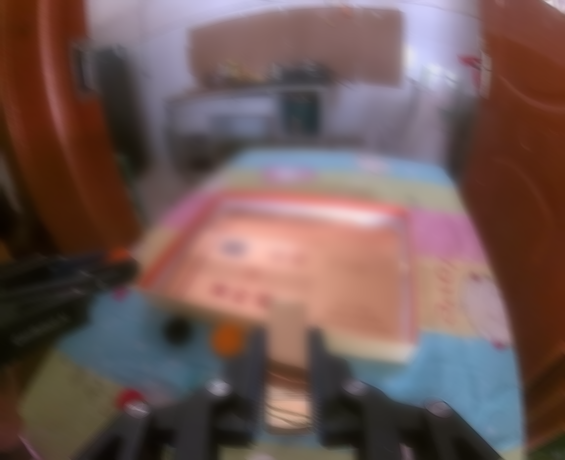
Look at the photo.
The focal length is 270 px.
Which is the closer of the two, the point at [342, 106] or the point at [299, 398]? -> the point at [299, 398]
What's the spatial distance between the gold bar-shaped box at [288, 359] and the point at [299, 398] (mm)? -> approximately 17 mm
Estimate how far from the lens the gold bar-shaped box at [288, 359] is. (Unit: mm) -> approximately 101 mm
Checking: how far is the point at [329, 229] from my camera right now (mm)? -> approximately 384 mm
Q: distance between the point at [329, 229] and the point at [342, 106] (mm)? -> approximately 1838 mm
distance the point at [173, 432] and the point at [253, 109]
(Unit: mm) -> approximately 1856 mm
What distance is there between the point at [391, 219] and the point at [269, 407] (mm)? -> approximately 343 mm
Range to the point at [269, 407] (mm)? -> approximately 88 mm
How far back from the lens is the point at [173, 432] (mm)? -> approximately 57 mm
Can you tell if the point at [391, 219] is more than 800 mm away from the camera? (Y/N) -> N
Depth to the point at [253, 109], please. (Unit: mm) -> approximately 1689 mm
